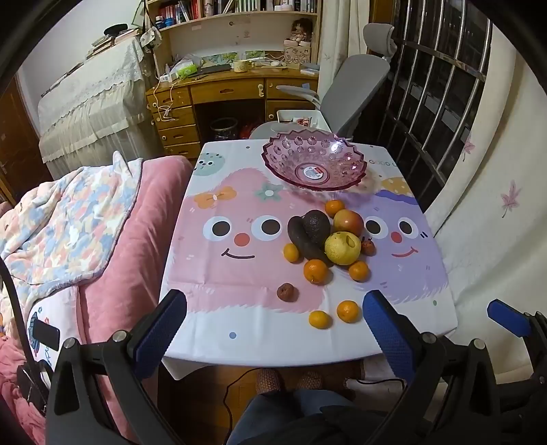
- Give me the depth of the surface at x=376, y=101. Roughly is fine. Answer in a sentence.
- The depth of the surface at x=376, y=101 is 0.86 m.
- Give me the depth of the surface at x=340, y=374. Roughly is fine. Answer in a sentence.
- The depth of the surface at x=340, y=374 is 0.82 m.
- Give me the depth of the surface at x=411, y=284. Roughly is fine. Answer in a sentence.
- The depth of the surface at x=411, y=284 is 0.39 m.
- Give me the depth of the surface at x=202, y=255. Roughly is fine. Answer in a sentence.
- The depth of the surface at x=202, y=255 is 0.43 m.
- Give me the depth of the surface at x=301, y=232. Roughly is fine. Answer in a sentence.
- The depth of the surface at x=301, y=232 is 0.42 m.
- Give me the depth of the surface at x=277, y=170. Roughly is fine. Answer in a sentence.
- The depth of the surface at x=277, y=170 is 0.53 m.
